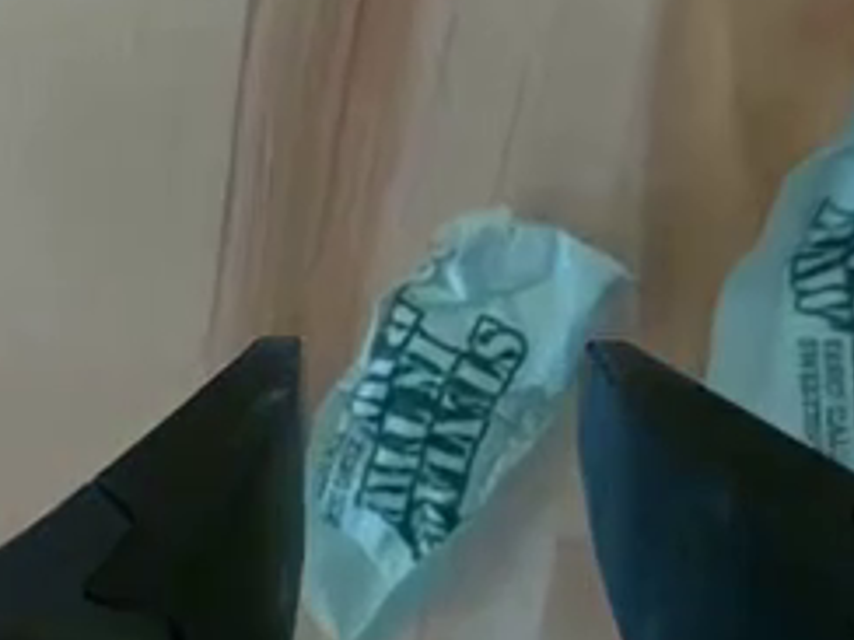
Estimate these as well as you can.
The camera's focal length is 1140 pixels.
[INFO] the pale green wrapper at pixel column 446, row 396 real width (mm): 21
